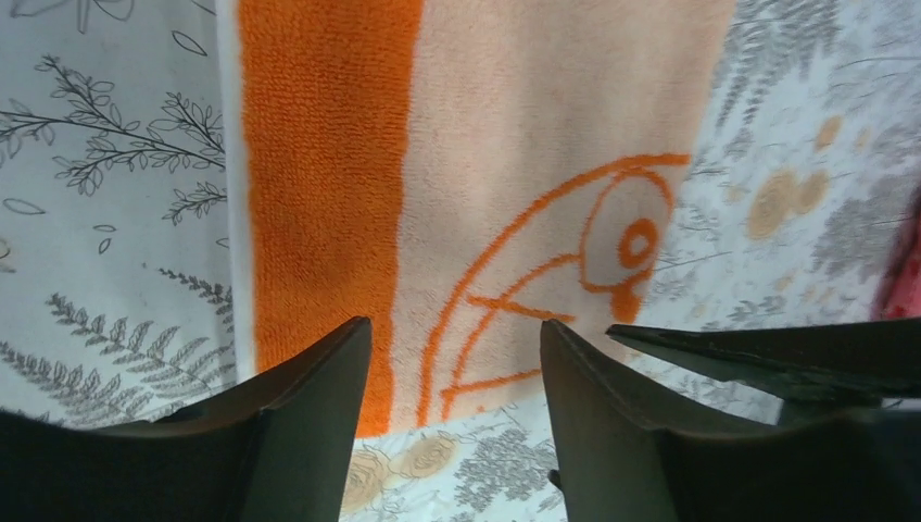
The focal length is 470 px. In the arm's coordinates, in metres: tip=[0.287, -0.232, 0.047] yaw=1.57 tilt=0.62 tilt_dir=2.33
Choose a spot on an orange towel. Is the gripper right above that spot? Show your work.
Orange towel: pixel (462, 133)
Where the gripper would land: (404, 270)
Error right in the picture ≈ 0.025 m
Error up in the picture ≈ 0.051 m
Picture right, in the arm's axes = (cos(yaw), sin(yaw)) = (cos(1.57), sin(1.57)) = (0.001, 1.000)
Picture up, in the arm's axes = (-sin(yaw), cos(yaw)) = (-1.000, 0.001)
Move = error right × picture right + error up × picture up = 0.025 × (0.001, 1.000) + 0.051 × (-1.000, 0.001) = (-0.051, 0.025) m
New position = tip + move = (0.287, -0.232) + (-0.051, 0.025) = (0.236, -0.207) m
Distance to move = √((-0.051)² + 0.025²) = 0.057 m
Lined up (within 0.02 m)? 0.057 ≥ 0.02, so no
